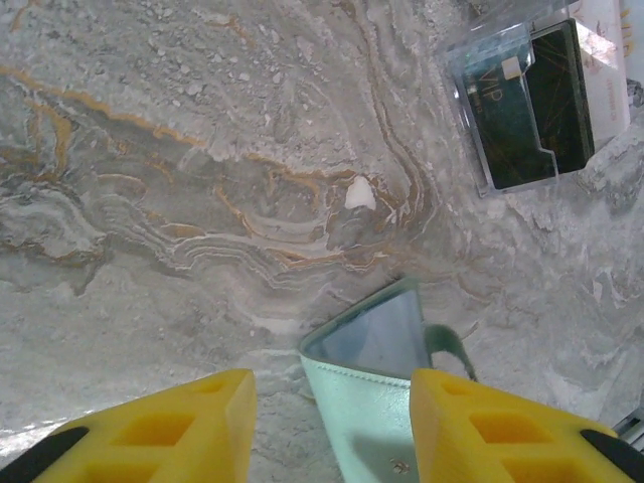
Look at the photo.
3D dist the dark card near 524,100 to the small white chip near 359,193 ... 11.5cm.
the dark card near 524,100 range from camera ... 22.9cm.
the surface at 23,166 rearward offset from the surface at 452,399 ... 5.3cm.
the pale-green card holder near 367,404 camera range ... 18.0cm.
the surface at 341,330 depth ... 21.4cm.
